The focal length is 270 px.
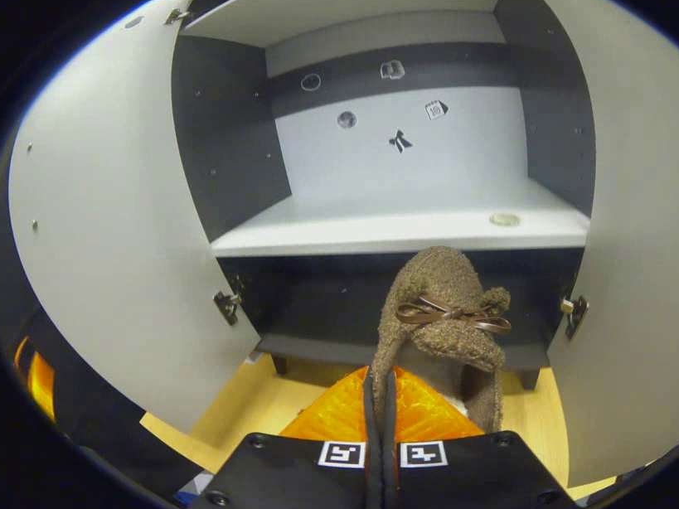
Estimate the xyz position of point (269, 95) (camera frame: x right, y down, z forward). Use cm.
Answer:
(-18.4, -42.6, 51.6)

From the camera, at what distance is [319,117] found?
51.8 cm

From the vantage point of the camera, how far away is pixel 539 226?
21.1 centimetres

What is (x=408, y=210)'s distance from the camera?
34.4 cm

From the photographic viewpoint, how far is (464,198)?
0.347 metres

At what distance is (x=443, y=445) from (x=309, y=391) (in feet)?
1.473

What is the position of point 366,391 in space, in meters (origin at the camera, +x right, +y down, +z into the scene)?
(0.011, 0.073, 0.109)

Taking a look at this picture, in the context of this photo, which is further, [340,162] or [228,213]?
[340,162]

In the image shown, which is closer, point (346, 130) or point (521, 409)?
point (521, 409)

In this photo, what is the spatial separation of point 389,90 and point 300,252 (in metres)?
0.420

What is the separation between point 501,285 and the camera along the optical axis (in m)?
0.393

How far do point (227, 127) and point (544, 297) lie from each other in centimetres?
61.6

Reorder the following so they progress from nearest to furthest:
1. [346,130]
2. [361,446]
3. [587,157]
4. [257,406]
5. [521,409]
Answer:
[361,446] < [587,157] < [521,409] < [257,406] < [346,130]

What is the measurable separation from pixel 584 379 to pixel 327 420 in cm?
26.5

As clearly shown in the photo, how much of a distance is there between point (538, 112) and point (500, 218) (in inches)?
8.94

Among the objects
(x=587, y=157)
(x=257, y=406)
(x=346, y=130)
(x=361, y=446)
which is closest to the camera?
(x=361, y=446)

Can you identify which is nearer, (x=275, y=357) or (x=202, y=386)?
(x=202, y=386)

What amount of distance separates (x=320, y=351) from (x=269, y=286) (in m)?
0.184

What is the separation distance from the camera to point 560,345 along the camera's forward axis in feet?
0.723

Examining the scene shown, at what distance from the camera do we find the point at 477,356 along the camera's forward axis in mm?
113

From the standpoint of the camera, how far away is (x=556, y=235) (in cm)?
19.1

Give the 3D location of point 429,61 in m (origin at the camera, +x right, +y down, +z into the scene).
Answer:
(0.156, -0.441, 0.374)

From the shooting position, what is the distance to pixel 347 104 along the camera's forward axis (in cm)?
48.3
